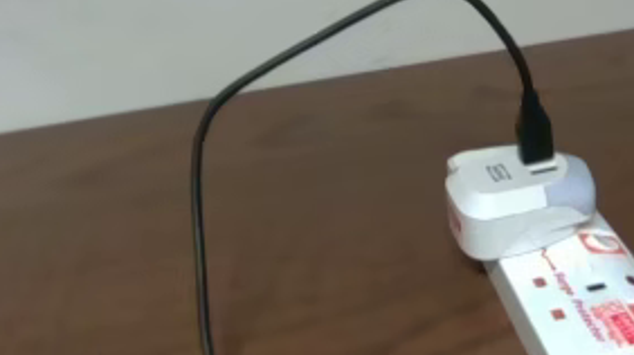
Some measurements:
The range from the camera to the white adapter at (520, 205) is 34.2 centimetres.
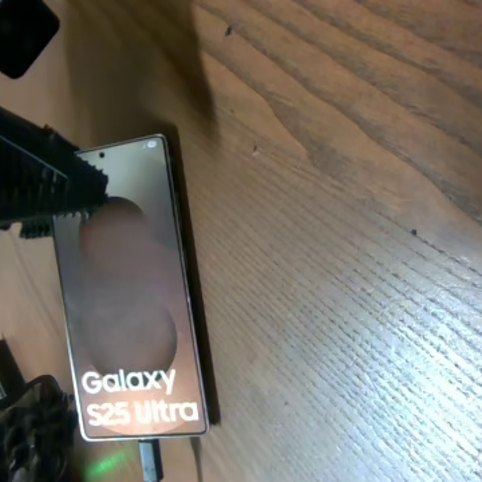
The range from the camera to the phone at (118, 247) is 23.9 centimetres.
